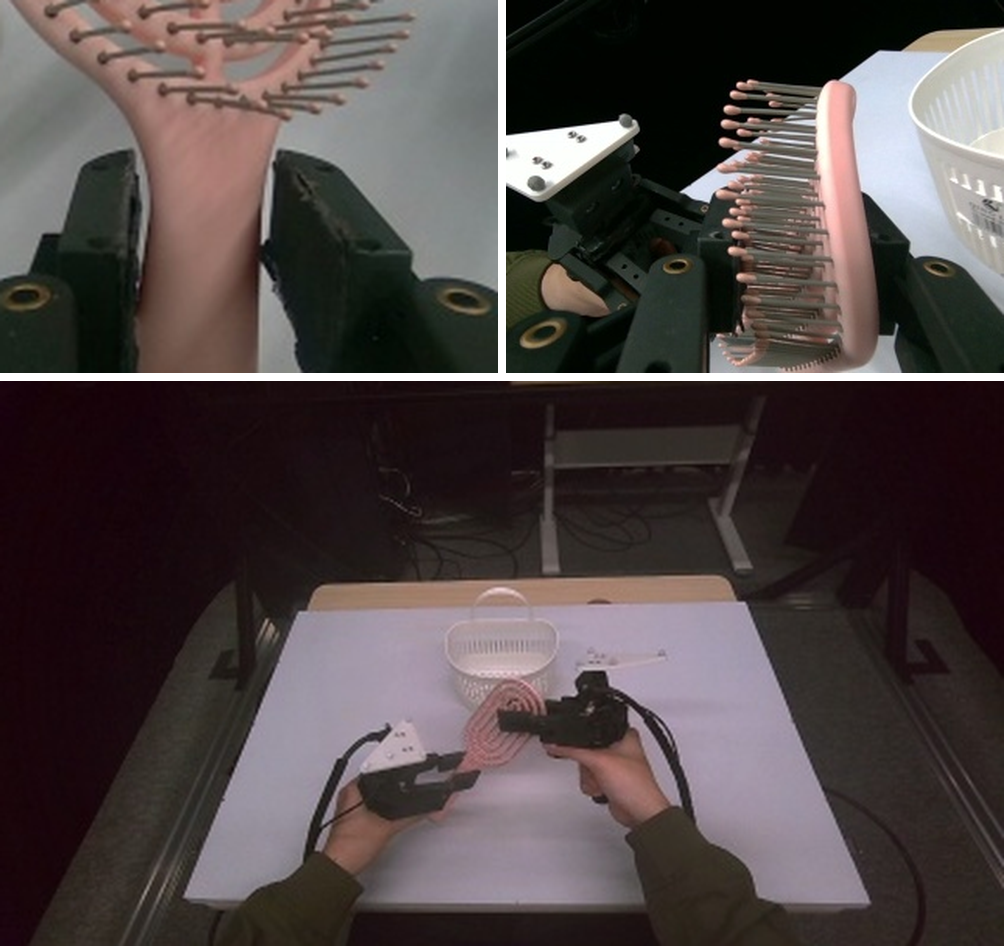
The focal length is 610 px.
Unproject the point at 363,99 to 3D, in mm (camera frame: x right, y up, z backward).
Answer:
(44, 35, -249)

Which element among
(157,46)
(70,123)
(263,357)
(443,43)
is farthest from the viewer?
(443,43)

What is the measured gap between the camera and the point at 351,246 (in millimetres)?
76

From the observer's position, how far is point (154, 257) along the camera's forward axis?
0.296 ft

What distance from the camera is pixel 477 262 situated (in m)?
0.204

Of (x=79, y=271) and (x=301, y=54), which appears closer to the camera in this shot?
(x=79, y=271)

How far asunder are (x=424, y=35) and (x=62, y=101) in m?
0.163

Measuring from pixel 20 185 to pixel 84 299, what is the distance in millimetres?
135

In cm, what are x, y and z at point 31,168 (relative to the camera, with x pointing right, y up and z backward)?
(-7.6, 0.6, -20.1)

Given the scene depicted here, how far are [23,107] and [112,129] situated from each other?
0.119 ft

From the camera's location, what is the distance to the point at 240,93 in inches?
3.54

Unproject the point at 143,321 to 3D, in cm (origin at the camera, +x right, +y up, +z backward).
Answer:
(-1.6, -2.0, -9.0)

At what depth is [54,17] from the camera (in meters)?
0.089

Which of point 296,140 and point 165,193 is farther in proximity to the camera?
point 296,140

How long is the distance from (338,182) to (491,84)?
0.194 meters

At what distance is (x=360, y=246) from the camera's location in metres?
0.078

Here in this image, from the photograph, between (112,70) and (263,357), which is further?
(263,357)

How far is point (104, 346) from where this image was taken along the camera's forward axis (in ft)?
0.250

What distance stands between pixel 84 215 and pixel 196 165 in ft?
0.059

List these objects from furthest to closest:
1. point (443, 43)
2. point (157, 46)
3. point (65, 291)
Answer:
point (443, 43) → point (157, 46) → point (65, 291)

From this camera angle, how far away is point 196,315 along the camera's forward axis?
0.089 metres

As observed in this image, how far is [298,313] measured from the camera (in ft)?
0.293
